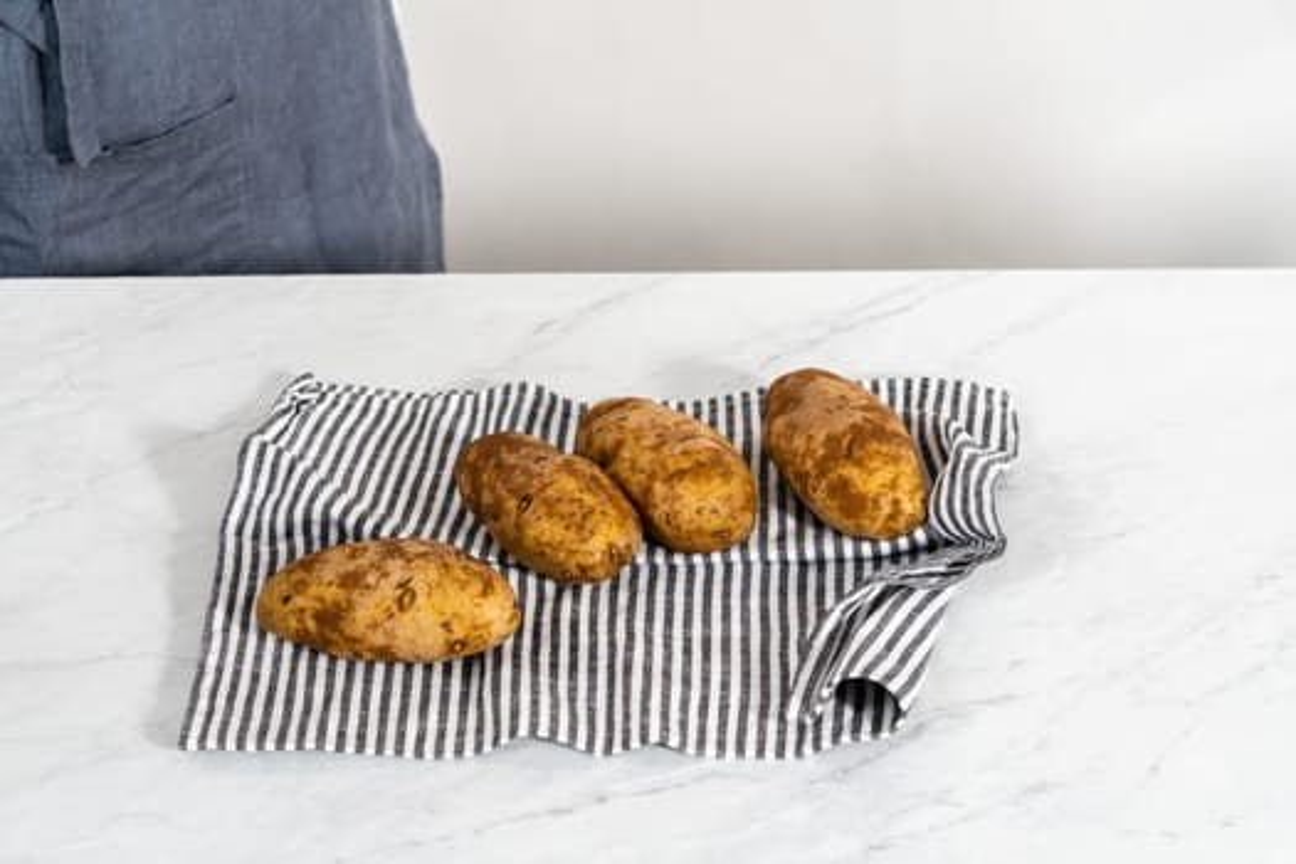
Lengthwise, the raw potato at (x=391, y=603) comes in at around 0.13 m.
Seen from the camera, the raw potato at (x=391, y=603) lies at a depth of 1.37 m.
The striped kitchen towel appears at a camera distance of 1.40 m.
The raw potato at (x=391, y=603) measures 0.06 m across.
